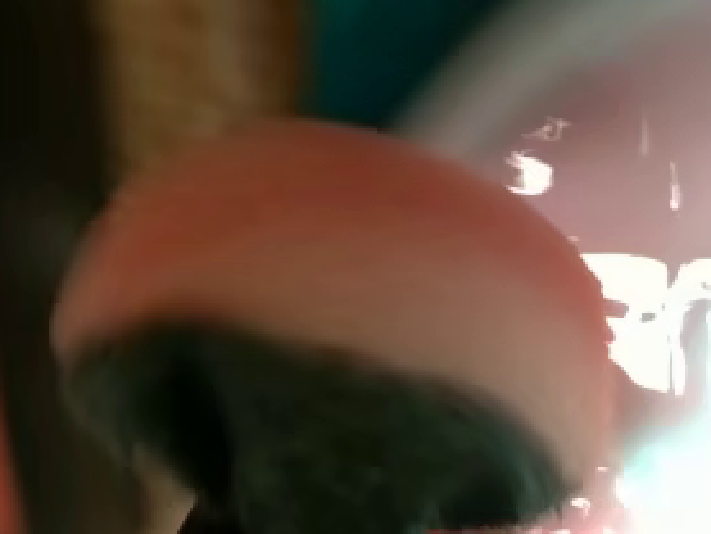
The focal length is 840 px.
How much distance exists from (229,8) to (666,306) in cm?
6.9

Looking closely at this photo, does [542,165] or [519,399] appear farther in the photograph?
[542,165]

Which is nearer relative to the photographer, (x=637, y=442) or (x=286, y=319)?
(x=286, y=319)

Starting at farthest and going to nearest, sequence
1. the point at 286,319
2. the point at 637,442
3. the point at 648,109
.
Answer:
the point at 637,442 > the point at 648,109 > the point at 286,319

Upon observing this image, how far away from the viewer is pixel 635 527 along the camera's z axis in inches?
5.29

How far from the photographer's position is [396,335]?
0.239ft

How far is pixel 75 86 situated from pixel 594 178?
7.3 centimetres

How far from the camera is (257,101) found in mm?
110

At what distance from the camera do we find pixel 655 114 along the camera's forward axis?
0.322 ft

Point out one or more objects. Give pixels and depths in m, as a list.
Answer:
- sponge (347, 332): 0.072 m

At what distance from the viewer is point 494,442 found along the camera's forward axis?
75mm

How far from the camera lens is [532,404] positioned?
0.077 meters

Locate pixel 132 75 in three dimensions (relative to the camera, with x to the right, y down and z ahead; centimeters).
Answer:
(-3.2, -2.8, 11.6)

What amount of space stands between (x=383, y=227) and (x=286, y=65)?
0.042m

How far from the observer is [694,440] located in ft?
0.401

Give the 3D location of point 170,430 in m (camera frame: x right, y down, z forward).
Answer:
(-0.017, 0.015, 0.079)

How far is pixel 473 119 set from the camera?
0.346ft

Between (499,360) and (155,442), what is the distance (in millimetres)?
33
